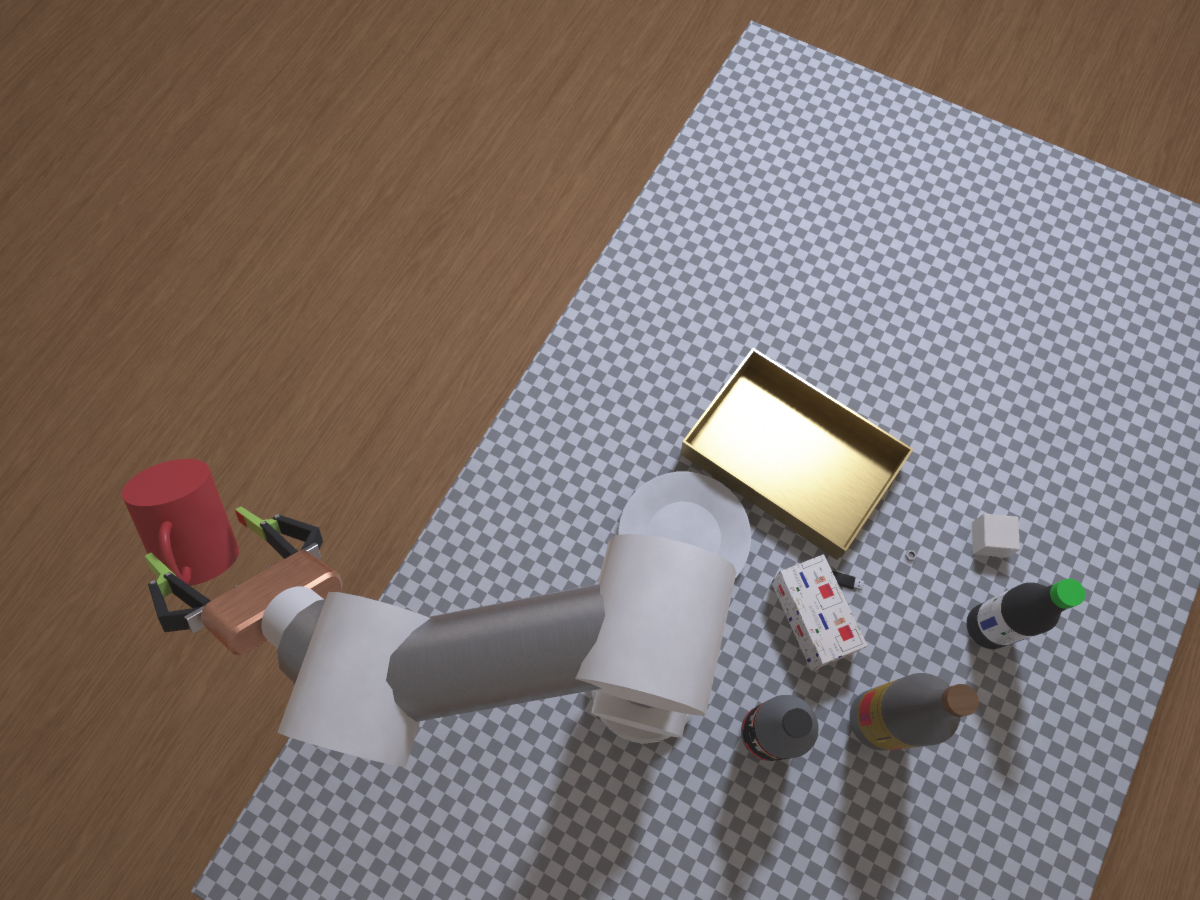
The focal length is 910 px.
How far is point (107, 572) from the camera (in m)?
2.078
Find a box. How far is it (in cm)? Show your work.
Position in the image: (818, 612)
Edge pixels: (796, 565), (839, 658)
Size in pixels = √((839 − 796)² + (658 − 565)²) = 102 px
Real size ≈ 12.5 cm
Distance from the camera = focal length × real size / size in pixels = 910 × 12.5 / 102 = 111.5 cm
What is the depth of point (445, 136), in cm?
247.2
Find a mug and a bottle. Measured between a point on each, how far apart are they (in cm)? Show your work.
Mug: pixel (182, 519), depth ≈ 90.3 cm
Bottle: pixel (1022, 612), depth ≈ 105.6 cm
Difference across the image ≈ 90.8 cm
Depth difference = 105.6 − 90.3 = 15.3 cm
Straight-line distance = √(difference across the image² + depth difference²) = √(90.8² + 15.3²) = 92.1 cm
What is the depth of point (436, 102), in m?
2.511
